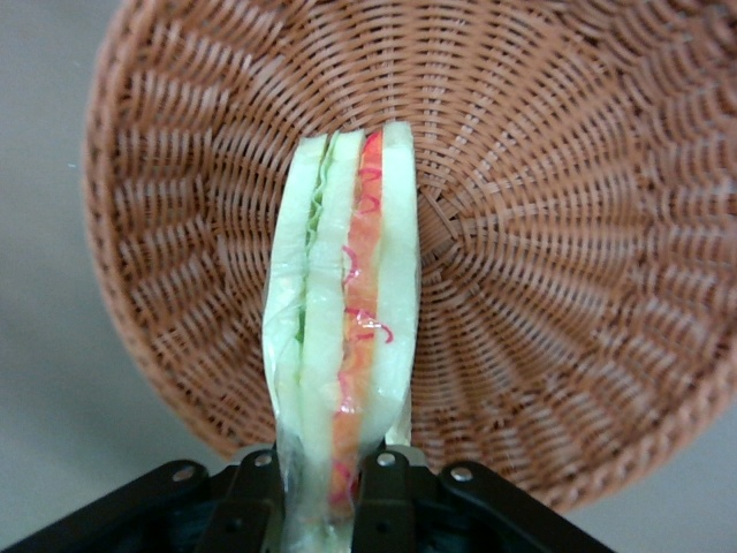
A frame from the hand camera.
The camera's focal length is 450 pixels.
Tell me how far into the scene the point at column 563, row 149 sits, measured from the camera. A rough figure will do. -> 0.20 meters
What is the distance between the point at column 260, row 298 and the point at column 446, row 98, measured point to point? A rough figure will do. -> 0.14 meters
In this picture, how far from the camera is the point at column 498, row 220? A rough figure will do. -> 0.22 meters
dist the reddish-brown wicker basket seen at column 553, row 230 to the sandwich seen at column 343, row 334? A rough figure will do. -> 0.13 meters
